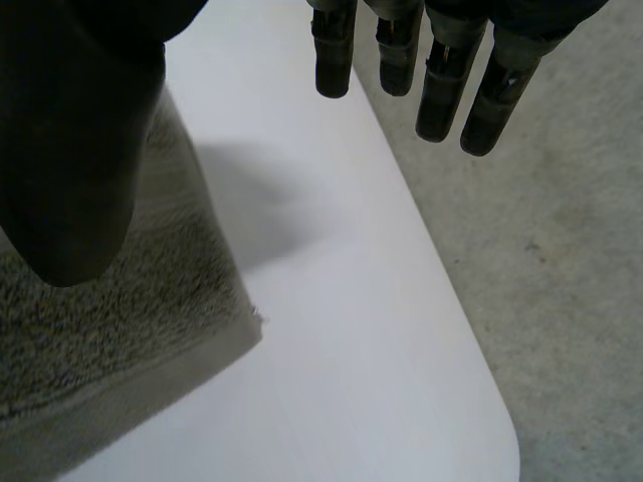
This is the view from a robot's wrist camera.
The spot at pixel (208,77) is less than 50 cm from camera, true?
Yes.
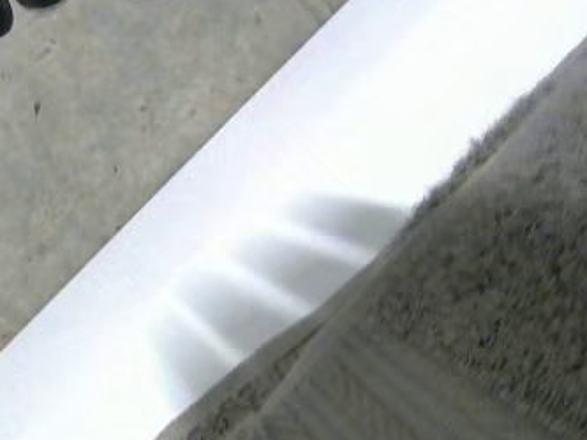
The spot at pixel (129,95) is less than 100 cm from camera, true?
Yes.
